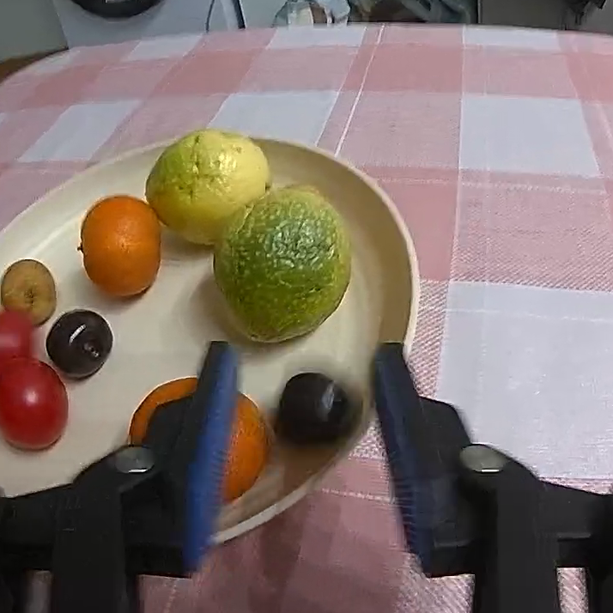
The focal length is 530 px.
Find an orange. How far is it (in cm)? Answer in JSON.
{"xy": [118, 237], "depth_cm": 19.2}
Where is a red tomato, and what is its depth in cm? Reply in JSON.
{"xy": [28, 399], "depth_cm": 15.3}
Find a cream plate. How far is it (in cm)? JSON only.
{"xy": [161, 330], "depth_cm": 20.0}
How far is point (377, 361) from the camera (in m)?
0.115
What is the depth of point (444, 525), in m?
0.068
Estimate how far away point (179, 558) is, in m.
0.064
